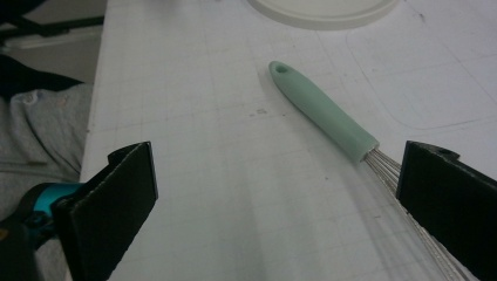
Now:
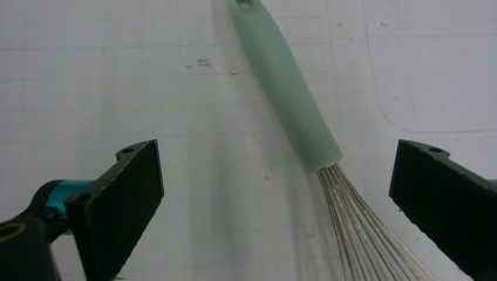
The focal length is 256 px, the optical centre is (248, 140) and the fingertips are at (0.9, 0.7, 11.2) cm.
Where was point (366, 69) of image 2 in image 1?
[373, 96]
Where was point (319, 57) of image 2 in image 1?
[339, 95]
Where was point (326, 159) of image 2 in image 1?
[367, 145]
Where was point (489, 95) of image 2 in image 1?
[469, 97]
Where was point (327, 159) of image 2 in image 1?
[368, 145]
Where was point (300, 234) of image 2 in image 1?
[368, 217]
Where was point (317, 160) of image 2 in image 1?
[361, 148]
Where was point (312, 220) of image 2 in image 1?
[373, 204]
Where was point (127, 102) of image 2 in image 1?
[213, 144]
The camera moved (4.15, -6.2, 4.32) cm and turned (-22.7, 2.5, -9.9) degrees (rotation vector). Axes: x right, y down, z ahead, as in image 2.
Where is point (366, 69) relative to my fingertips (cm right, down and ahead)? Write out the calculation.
In image 1: (373, 96)
Lens distortion: small
Corrected for the turn = (373, 96) rotated by (22.7, -2.5, 9.9) degrees = (392, 6)
Parallax in y = 6 - 69 = -63 px
Pixels from centre = 6 - 140 = -134 px
Depth = (focal length × move down - pixels from centre × move ahead) / parallax = (256 × (-6.2) - (-134) × 4.32) / (-63) = (-1587.2 - (-578.88)) / (-63) = -1008.32 / (-63) = 16.0 cm
Right of the camera = (x - centre x) × depth / focal length = (366 - 248) × 16.0 / 256 = 7.4 cm
Down from the camera = (y - centre y) × depth / focal length = (69 - 140) × 16.0 / 256 = -4.4 cm
Offset = (right, down, depth) - fingertips = (7.4, -4.4, 16.0) - (0.9, 0.7, 11.2) = (6.5, -5.1, 4.8) cm
Would the fingertips close on that exact spot? no
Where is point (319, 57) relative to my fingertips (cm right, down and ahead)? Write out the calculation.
In image 1: (339, 95)
Lens distortion: small
Corrected for the turn = (339, 95) rotated by (22.7, -2.5, 9.9) degrees = (356, -2)
Parallax in y = -2 - 57 = -59 px
Pixels from centre = -2 - 140 = -142 px
Depth = (focal length × move down - pixels from centre × move ahead) / parallax = (256 × (-6.2) - (-142) × 4.32) / (-59) = (-1587.2 - (-613.44)) / (-59) = -973.76 / (-59) = 16.5 cm
Right of the camera = (x - centre x) × depth / focal length = (319 - 248) × 16.5 / 256 = 4.6 cm
Down from the camera = (y - centre y) × depth / focal length = (57 - 140) × 16.5 / 256 = -5.3 cm
Offset = (right, down, depth) - fingertips = (4.6, -5.3, 16.5) - (0.9, 0.7, 11.2) = (3.7, -6.0, 5.3) cm
Would the fingertips close on that exact spot? no
